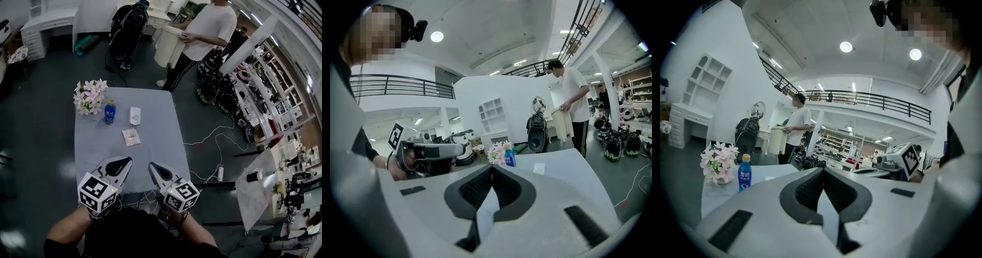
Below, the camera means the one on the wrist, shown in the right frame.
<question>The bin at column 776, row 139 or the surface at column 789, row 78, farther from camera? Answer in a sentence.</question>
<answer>Measured from the camera, the farther of the bin at column 776, row 139 and the surface at column 789, row 78 is the surface at column 789, row 78.</answer>
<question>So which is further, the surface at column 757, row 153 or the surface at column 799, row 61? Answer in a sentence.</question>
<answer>Between the surface at column 757, row 153 and the surface at column 799, row 61, the object deeper in the scene is the surface at column 799, row 61.</answer>
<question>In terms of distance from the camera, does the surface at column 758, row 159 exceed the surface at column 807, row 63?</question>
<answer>no</answer>
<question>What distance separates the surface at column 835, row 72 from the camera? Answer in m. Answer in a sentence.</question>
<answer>The surface at column 835, row 72 appears at a camera distance of 3.99m.</answer>
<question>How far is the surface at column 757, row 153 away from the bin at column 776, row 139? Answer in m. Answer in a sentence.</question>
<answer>From the surface at column 757, row 153 to the bin at column 776, row 139 it is 1.76m.</answer>
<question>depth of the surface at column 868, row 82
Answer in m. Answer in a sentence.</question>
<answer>The photo places the surface at column 868, row 82 at a depth of 4.26m.</answer>
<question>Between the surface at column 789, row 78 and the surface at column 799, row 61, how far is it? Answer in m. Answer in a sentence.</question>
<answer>The distance from the surface at column 799, row 61 to the surface at column 789, row 78 is 1.99m.</answer>
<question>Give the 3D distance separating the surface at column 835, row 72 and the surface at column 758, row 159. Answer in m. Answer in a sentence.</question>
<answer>A string stretched from the surface at column 835, row 72 to the surface at column 758, row 159 would measure 5.57m.</answer>
